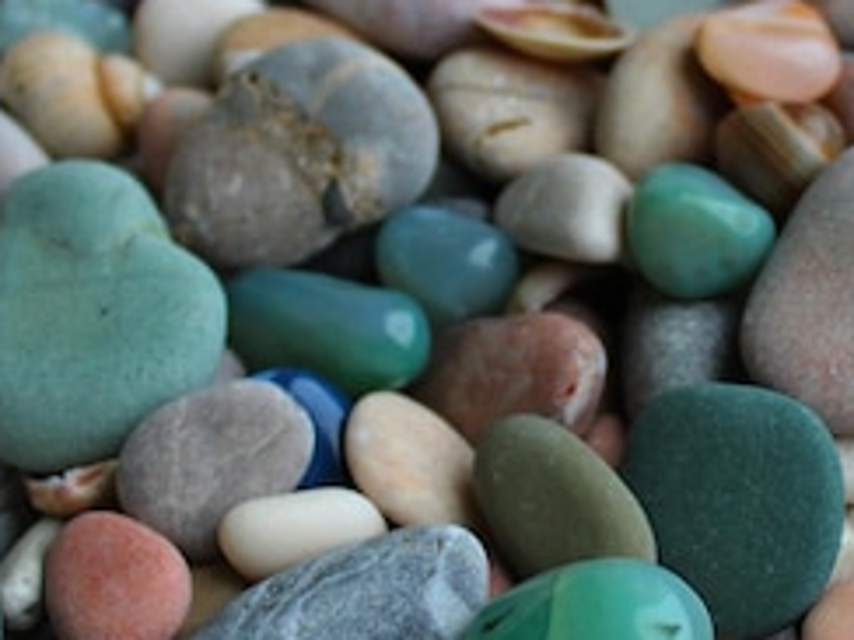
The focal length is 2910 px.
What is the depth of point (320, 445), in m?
0.37
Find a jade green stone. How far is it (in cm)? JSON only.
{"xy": [82, 320], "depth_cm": 37.3}
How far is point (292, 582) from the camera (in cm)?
34.6
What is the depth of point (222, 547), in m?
0.35
